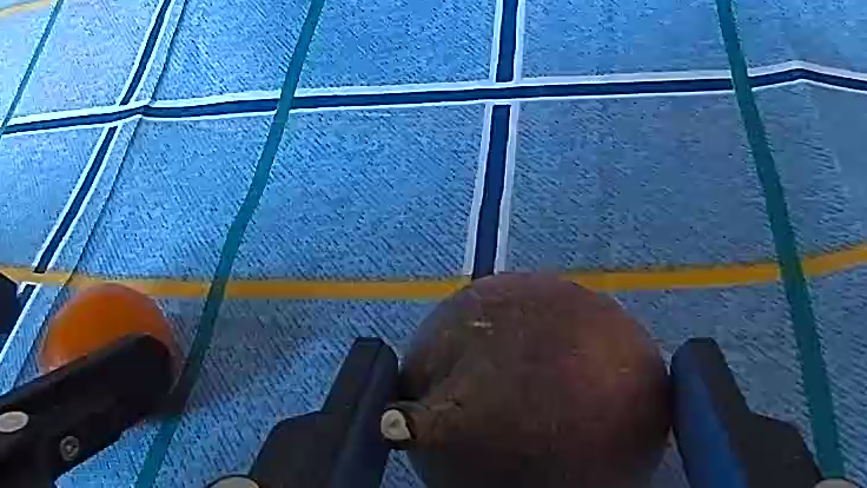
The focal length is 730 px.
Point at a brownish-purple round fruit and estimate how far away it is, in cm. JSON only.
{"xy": [530, 413], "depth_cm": 10.2}
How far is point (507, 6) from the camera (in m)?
0.262
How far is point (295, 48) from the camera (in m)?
0.258
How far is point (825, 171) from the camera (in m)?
0.195
